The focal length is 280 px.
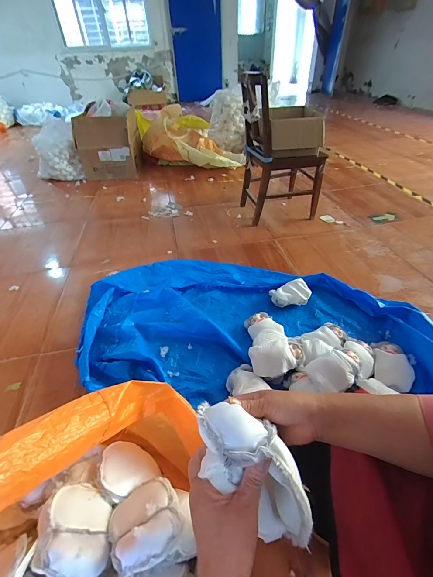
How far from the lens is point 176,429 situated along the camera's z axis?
0.77 meters

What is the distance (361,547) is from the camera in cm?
37.6

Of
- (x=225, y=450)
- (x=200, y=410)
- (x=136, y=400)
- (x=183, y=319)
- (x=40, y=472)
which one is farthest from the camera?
(x=183, y=319)

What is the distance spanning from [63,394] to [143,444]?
1.154 feet

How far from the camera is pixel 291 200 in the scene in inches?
77.65

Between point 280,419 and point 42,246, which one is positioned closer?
point 280,419

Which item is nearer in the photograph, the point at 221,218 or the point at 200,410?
the point at 200,410

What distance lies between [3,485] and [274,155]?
5.268 ft

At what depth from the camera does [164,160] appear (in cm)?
257.0

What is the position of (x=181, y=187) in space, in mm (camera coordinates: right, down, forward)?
(-283, -820, 2249)

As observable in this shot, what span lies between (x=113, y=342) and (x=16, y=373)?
1.163 ft

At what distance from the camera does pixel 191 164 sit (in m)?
2.43

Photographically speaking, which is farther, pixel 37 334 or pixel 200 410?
pixel 37 334

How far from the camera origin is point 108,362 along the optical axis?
0.99m

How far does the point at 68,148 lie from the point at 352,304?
241.4 cm

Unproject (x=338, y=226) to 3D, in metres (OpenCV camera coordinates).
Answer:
(0.764, -0.387, 1.729)

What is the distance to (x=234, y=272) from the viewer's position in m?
1.38

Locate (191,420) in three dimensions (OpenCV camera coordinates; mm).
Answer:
(-63, 337, 706)

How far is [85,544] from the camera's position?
1.724 feet

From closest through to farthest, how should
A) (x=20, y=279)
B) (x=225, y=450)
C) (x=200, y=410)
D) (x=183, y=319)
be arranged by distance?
(x=225, y=450) → (x=200, y=410) → (x=183, y=319) → (x=20, y=279)

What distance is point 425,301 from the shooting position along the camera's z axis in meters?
1.22

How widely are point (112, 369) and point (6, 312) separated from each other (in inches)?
26.98

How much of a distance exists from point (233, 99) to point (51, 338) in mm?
2126
